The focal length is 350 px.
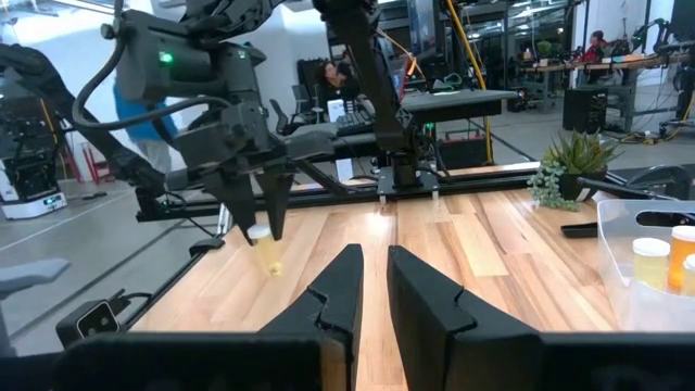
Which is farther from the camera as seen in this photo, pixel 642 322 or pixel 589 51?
pixel 589 51

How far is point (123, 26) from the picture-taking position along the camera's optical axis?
294 millimetres

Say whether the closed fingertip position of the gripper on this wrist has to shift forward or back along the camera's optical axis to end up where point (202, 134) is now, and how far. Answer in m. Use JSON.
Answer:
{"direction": "forward", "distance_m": 0.203}

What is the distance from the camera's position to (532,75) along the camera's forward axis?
4287 millimetres

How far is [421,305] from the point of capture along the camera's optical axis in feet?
0.237

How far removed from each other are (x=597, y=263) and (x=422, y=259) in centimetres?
21.1

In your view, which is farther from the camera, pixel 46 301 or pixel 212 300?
pixel 46 301

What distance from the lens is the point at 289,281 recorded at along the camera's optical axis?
487 mm

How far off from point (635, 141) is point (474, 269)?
4167 mm

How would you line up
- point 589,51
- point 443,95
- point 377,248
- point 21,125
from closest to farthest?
point 377,248 < point 443,95 < point 21,125 < point 589,51

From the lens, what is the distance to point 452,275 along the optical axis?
446 mm

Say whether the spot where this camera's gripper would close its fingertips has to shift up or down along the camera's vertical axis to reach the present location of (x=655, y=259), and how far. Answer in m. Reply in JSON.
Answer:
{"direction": "down", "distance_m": 0.038}

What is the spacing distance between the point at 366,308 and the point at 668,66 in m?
4.719

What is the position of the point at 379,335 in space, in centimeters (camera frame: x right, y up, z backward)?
(3.5, -14.2, -36.3)

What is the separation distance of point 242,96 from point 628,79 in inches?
178.00

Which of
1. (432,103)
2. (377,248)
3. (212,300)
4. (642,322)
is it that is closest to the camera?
(642,322)

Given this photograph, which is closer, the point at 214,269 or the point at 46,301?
the point at 214,269

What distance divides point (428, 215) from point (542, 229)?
0.183 metres

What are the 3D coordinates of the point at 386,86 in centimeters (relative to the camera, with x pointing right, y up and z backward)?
(7.2, 19.8, -62.7)

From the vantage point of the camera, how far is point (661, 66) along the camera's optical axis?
3.512 m

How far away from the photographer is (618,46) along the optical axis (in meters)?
3.917

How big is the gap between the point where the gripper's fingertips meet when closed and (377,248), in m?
0.442

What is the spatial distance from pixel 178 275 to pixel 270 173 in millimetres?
305

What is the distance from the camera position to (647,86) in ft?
12.082

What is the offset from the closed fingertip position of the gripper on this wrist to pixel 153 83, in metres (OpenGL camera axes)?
(-0.175, 0.117, -0.191)

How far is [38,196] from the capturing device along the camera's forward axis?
3.843 metres

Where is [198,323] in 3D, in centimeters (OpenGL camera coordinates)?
(-17.8, -15.2, -42.4)
